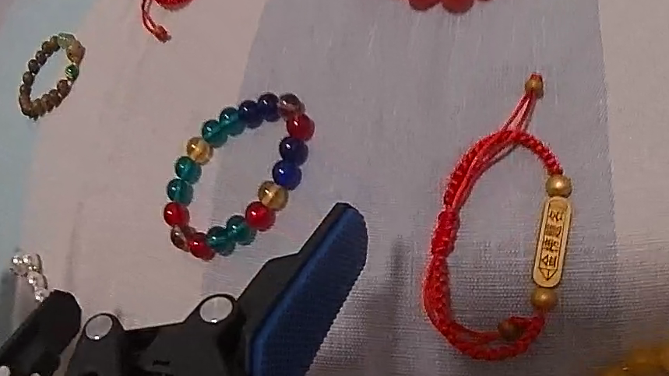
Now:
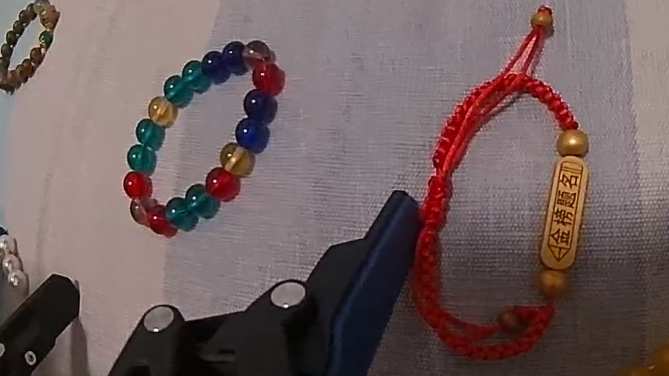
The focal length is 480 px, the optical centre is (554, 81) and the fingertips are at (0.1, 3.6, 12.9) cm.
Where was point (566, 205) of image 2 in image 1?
[553, 235]
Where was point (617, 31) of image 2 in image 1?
[597, 92]
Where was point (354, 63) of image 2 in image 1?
[374, 116]
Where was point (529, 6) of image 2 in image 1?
[523, 72]
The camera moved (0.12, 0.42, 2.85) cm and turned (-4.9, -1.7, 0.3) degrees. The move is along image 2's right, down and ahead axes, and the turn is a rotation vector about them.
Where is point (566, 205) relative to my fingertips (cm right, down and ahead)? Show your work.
Match in image 1: (553, 235)
Lens distortion: too large to triangulate
Depth by eye ≈ 11.5 cm
Right of the camera = (x - centre x) · depth / focal length = (566 - 554) · 11.5 / 480 = 0.3 cm
Down from the camera = (y - centre y) · depth / focal length = (205 - 81) · 11.5 / 480 = 3.0 cm
From the fingertips = (right, down, depth) - fingertips = (0.3, 3.0, 11.5) - (0.1, 3.6, 12.9) = (0.2, -0.6, -1.4) cm
Between the fingers? yes
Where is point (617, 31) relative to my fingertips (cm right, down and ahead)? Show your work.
Match in image 1: (597, 92)
Lens distortion: small
Without the rotation = (597, 92) rotated by (4.9, 1.7, -0.3) degrees = (611, 51)
Parallax in y = 51 - 31 = 20 px
Pixels from centre = 51 - 81 = -30 px
Depth = (focal length · move down - pixels from centre · move ahead) / parallax = (480 · 0.42 - (-30) · 2.85) / 20 = (201.6 - (-85.5)) / 20 = 287.1 / 20 = 14.4 cm
Right of the camera = (x - centre x) · depth / focal length = (617 - 554) · 14.4 / 480 = 1.9 cm
Down from the camera = (y - centre y) · depth / focal length = (31 - 81) · 14.4 / 480 = -1.5 cm
From the fingertips = (right, down, depth) - fingertips = (1.9, -1.5, 14.4) - (0.1, 3.6, 12.9) = (1.8, -5.1, 1.5) cm
Between the fingers? no
